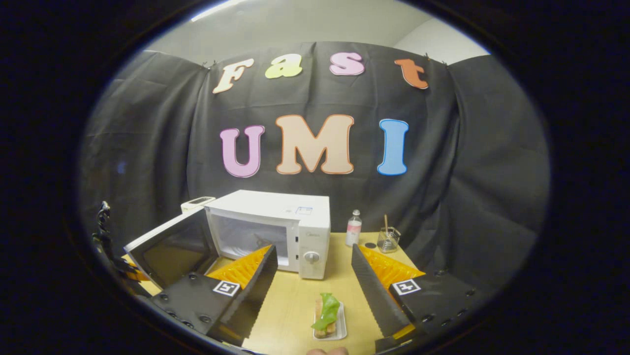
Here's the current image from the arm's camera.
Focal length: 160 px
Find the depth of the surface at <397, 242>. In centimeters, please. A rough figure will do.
57

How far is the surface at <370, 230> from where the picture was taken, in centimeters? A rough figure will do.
74

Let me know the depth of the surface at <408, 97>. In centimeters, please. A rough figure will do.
60

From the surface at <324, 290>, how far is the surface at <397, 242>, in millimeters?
386

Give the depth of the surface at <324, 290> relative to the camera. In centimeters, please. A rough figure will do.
37

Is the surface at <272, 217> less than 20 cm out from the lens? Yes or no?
no

